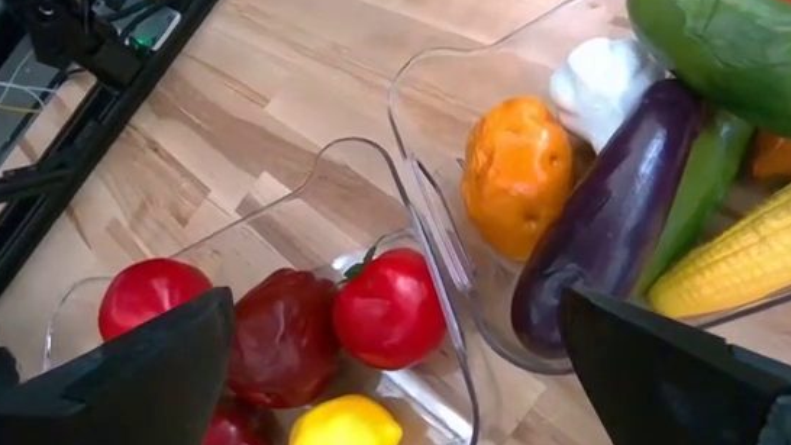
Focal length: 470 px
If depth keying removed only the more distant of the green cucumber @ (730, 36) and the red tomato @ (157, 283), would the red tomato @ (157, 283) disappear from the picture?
yes
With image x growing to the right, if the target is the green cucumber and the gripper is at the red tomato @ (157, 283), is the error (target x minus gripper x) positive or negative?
positive
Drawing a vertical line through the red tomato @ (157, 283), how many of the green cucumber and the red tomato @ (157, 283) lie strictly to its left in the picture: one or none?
none
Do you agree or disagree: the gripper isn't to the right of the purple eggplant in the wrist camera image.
agree
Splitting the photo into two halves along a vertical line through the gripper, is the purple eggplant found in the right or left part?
right
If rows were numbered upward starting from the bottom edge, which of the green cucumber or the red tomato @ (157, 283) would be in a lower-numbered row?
the red tomato
